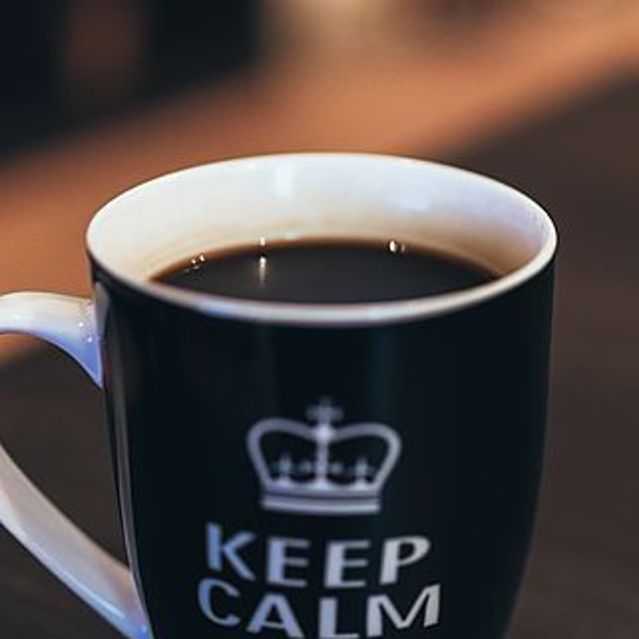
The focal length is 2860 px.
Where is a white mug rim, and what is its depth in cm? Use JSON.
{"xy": [389, 219], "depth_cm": 55.7}
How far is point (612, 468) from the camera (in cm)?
68.0
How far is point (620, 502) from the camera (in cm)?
66.5
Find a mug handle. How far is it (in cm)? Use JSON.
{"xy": [8, 476], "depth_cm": 54.6}
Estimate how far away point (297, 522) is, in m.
0.51
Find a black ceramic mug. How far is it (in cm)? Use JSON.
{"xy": [285, 446], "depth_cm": 50.3}
